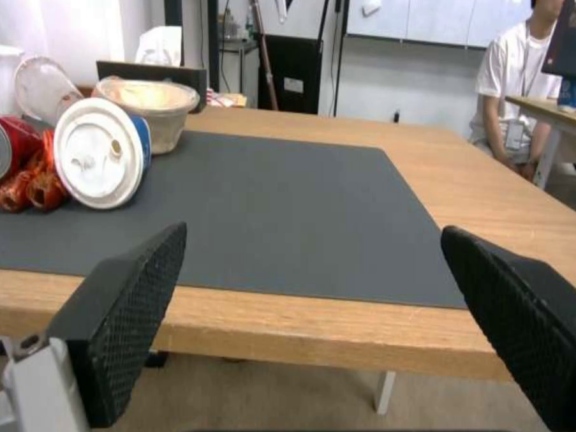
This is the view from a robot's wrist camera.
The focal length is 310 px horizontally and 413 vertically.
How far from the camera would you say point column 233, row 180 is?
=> approx. 42 centimetres
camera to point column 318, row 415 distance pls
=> approx. 102 centimetres
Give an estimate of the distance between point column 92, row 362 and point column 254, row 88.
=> approx. 280 centimetres
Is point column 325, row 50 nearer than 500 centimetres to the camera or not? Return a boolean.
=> true
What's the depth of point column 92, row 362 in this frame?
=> approx. 6 centimetres
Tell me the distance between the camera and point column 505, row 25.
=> approx. 234 centimetres
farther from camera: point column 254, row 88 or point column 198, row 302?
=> point column 254, row 88
